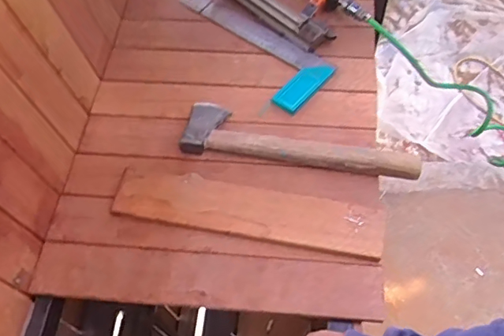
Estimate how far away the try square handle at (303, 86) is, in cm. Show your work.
Edge pixels: (282, 109), (328, 64)
Actual size ≈ 9.2 cm
Size in the image = √((328 − 282)² + (109 − 64)²) = 64 px
Focal length ≈ 490 px
Distance = focal length × actual size ÷ size in the image = 490 × 9.2 ÷ 64 = 70.4 cm
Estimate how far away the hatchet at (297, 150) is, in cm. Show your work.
Edge pixels: (182, 133), (421, 161)
Actual size ≈ 32.0 cm
Size in the image = √((421 − 182)² + (161 − 133)²) = 241 px
Distance = focal length × actual size ÷ size in the image = 490 × 32.0 ÷ 241 = 65.1 cm
